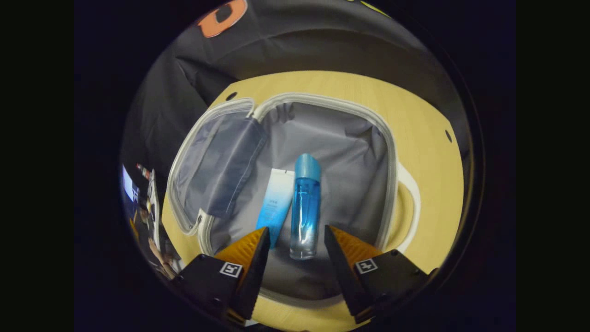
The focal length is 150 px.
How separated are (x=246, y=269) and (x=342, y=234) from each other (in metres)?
0.085

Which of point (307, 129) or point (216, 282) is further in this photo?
point (307, 129)

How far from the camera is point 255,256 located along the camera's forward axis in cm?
8.9

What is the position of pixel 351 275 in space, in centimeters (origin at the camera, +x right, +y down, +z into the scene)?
(3.2, 5.9, 6.2)

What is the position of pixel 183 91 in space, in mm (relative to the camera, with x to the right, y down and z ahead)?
(-439, -404, 378)

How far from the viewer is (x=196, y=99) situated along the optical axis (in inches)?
17.80

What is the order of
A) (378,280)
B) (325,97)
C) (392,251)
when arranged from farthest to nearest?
1. (325,97)
2. (392,251)
3. (378,280)

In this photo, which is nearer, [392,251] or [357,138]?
[392,251]

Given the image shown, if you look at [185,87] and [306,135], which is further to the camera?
[185,87]

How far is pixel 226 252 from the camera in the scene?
9.0cm

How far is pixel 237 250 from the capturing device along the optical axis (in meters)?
0.096

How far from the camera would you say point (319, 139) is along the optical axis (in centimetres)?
24.0

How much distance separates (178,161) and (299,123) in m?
0.336

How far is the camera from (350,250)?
89 millimetres

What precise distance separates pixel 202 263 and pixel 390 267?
108 millimetres

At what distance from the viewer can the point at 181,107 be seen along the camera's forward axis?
45.3 centimetres

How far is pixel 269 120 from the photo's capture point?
24.6 centimetres

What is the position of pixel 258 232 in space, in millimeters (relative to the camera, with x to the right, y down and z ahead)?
(-33, 56, 134)

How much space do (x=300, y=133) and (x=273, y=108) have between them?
7.0 cm

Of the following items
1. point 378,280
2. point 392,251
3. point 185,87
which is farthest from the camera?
point 185,87

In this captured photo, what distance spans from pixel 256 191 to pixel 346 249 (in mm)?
181

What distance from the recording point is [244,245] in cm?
10.4

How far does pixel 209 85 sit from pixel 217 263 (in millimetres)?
649
